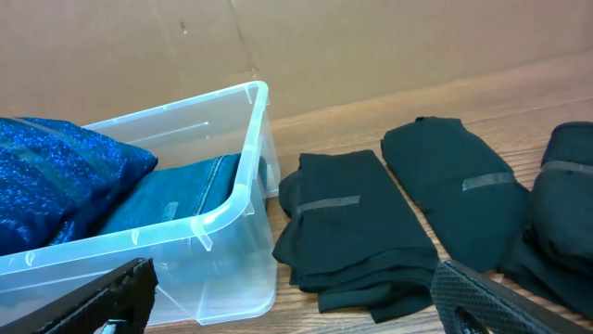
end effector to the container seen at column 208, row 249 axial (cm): 9
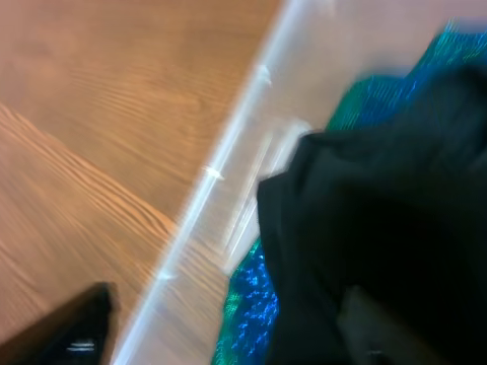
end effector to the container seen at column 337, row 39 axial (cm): 25
